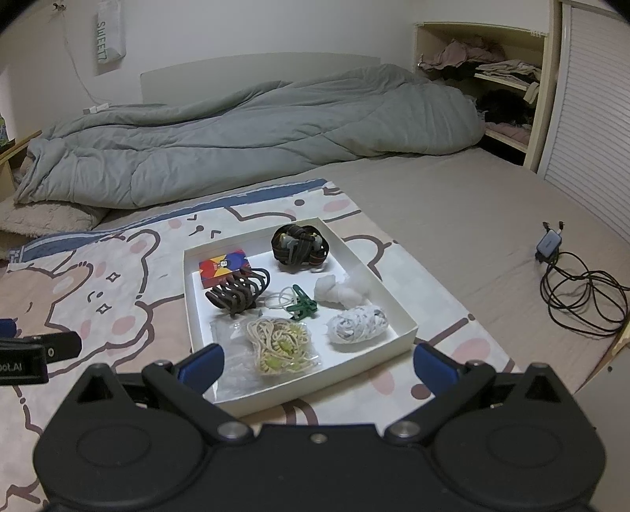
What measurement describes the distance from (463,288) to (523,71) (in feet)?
3.633

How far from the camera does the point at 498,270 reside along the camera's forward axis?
20.69 inches

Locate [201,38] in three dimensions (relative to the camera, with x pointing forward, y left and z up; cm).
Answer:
(88.3, 51.8, 102.0)

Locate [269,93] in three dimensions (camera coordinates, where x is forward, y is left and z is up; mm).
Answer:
(1017, 209, 730)

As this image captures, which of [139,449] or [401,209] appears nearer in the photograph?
[139,449]

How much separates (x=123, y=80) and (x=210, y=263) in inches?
43.75

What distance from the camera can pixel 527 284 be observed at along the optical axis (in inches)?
19.46

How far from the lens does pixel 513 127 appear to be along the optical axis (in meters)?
1.008

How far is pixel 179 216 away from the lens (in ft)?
2.072

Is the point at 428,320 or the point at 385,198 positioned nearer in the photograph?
the point at 428,320

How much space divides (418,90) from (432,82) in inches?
9.08

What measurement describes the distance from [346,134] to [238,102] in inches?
19.00

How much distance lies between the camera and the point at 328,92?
103.2 centimetres

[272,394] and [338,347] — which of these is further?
[338,347]

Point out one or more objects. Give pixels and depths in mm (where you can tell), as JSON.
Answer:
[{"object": "white tray", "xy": [398, 305], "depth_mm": 389}, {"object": "coloured card box", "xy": [225, 268]}]

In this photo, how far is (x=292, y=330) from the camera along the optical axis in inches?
14.55

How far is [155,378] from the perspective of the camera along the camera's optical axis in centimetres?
7.2

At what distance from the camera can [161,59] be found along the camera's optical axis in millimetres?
871
